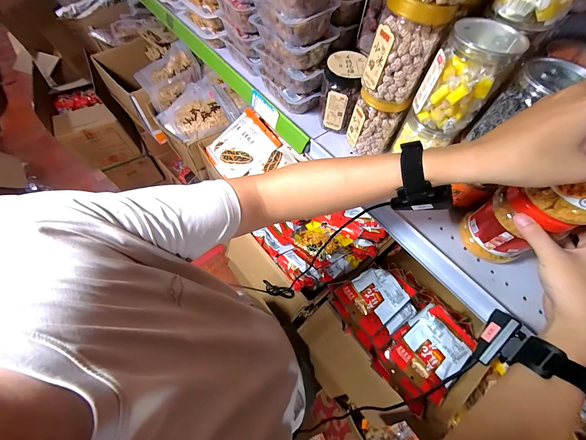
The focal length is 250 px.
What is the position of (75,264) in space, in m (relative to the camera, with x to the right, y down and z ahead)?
(-0.180, 0.037, 0.206)

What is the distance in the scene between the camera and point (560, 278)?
283 millimetres

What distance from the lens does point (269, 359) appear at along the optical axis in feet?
1.267

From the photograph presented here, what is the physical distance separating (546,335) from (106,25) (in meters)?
1.960

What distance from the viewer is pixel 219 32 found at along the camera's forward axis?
64.9 centimetres

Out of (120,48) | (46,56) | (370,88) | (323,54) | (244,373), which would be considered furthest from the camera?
(46,56)

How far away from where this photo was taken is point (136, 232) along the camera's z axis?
255 mm

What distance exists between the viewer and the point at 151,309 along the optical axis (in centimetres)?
23.9

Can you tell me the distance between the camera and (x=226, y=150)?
0.882 meters

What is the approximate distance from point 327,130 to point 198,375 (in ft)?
1.605

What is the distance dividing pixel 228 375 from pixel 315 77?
50.4 centimetres

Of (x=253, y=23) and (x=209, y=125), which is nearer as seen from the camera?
(x=253, y=23)

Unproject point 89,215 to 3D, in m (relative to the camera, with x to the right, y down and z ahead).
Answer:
(-0.191, -0.004, 0.234)

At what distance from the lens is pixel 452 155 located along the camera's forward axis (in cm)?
25.5

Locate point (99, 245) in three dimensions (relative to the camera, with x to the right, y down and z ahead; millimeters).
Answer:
(-177, 23, 228)

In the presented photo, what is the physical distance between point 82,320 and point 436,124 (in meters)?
0.468

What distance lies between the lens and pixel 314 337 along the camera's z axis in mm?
777

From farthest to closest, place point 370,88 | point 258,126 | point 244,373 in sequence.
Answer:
1. point 258,126
2. point 370,88
3. point 244,373

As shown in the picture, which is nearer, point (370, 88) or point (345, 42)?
point (370, 88)

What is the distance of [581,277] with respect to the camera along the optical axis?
27.4 centimetres

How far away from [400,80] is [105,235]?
423 mm

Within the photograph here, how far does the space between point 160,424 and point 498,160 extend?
0.357 meters

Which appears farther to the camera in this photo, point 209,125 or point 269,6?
point 209,125
